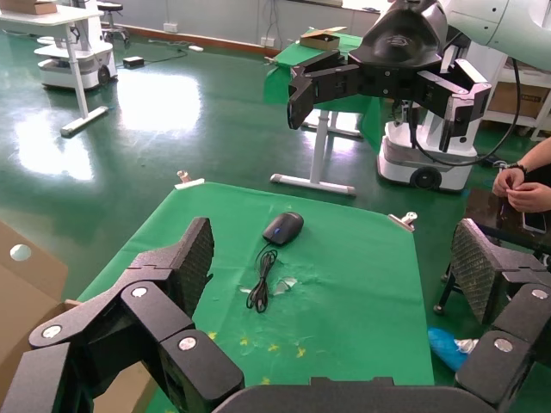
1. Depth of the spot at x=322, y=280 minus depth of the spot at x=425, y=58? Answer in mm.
398 millimetres.
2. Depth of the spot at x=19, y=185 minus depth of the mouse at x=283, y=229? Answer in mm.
1350 millimetres.
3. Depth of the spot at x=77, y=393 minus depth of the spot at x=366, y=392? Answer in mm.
21 millimetres.
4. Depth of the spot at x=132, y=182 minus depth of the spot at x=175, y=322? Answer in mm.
2124 millimetres.
